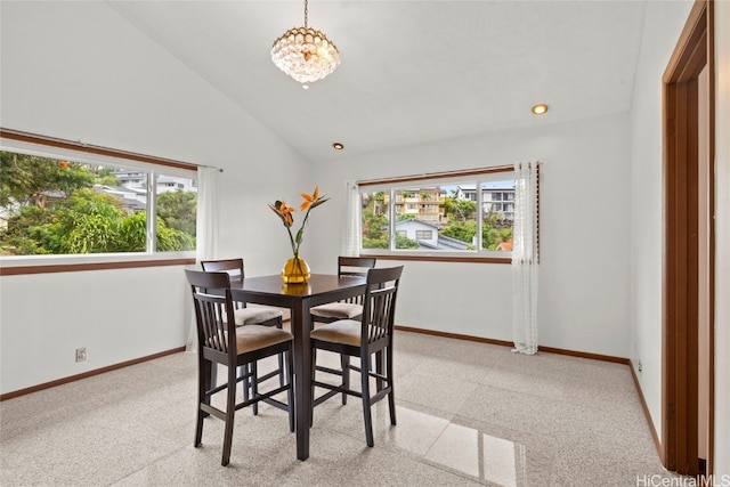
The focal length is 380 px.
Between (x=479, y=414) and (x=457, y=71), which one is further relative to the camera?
(x=457, y=71)

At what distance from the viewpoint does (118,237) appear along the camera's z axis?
3453 millimetres

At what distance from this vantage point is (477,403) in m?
2.62

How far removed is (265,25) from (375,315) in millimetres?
2494

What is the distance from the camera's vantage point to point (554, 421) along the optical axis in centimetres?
236

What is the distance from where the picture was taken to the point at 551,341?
12.3 ft

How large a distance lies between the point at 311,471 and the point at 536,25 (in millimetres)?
3112

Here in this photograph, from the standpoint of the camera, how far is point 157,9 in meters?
3.14

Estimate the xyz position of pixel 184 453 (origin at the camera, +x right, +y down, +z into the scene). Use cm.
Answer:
(-95, 110, 200)

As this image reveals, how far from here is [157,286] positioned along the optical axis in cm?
364

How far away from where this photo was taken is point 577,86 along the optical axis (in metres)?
3.18

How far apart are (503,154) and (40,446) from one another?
14.0 feet

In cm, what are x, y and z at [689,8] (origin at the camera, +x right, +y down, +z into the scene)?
(128, -92, 150)

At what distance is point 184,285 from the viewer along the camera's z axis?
12.7 ft

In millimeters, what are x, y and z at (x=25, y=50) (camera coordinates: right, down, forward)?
(-2419, -1374, 2727)

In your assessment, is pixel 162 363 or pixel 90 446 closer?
pixel 90 446

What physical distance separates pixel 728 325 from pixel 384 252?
3879 millimetres

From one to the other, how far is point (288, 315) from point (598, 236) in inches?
141

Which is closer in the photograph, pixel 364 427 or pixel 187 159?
pixel 364 427

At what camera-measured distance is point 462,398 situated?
2.70 metres

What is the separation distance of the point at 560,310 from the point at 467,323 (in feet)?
3.13

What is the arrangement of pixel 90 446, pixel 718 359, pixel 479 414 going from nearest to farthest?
pixel 718 359, pixel 90 446, pixel 479 414

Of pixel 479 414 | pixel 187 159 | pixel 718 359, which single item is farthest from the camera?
pixel 187 159
